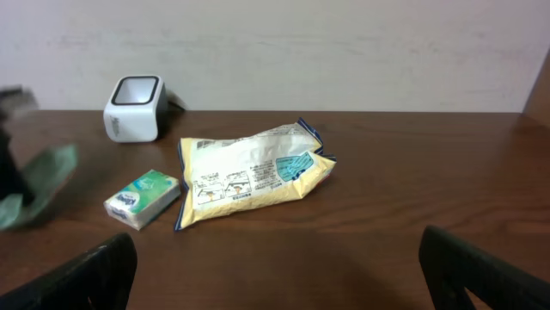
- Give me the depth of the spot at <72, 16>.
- Roughly 51.5 cm from the viewpoint.
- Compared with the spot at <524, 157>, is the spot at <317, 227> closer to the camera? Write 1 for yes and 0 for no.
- 1
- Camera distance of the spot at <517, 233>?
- Estimated at 30.7 cm.
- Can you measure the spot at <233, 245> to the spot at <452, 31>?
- Around 54.5 cm, point to point.
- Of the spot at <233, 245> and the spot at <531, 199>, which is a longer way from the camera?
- The spot at <531, 199> is further away.
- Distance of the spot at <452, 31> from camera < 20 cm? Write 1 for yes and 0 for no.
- 0
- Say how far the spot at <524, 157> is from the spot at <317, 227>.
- roughly 38.1 cm
